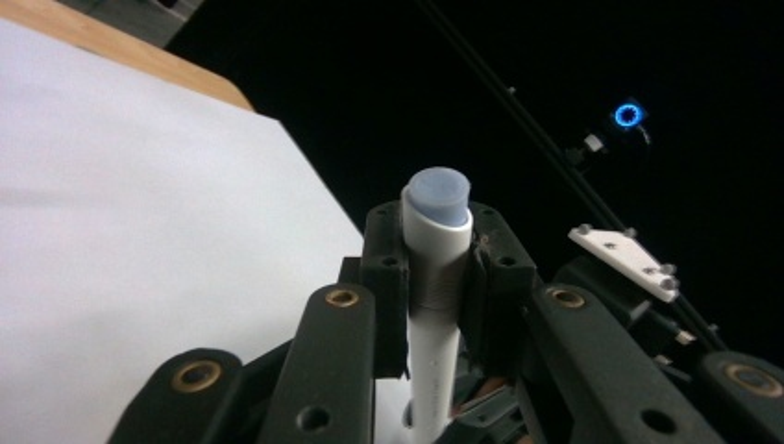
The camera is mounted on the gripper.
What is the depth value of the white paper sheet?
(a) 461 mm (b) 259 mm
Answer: (b)
